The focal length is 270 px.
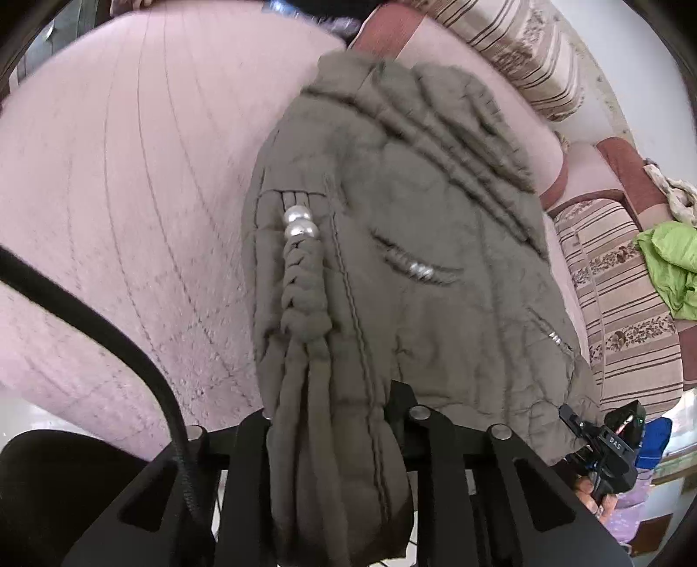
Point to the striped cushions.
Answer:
(522, 48)

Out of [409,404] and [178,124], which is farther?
[178,124]

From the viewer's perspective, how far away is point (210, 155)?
159 millimetres

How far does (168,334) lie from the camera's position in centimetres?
11.3

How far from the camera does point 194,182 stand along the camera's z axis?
0.478 ft

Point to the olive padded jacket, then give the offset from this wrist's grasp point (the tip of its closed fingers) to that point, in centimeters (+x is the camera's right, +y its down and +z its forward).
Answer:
(426, 244), offset (6.2, -7.1, 6.8)

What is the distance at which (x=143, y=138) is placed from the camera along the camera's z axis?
0.432 feet

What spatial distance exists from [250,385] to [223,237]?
0.086 m

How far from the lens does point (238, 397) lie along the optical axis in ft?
0.400

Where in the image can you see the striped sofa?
(618, 305)

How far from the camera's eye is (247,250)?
0.342 feet

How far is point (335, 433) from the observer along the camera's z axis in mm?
66

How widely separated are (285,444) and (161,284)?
10.9cm

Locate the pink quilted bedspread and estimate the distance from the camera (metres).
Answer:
[130,196], 0.118 metres

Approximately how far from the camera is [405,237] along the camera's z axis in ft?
0.621

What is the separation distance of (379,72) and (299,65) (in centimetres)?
13.3

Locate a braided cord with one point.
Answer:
(305, 296)

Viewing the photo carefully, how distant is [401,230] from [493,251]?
139mm

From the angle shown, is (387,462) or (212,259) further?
(212,259)

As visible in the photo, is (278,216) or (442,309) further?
(442,309)

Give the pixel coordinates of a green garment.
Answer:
(666, 266)

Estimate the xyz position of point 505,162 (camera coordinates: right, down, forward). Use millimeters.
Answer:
(219, -178, 291)

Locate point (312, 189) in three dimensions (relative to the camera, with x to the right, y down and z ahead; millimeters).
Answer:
(-17, -49, 121)
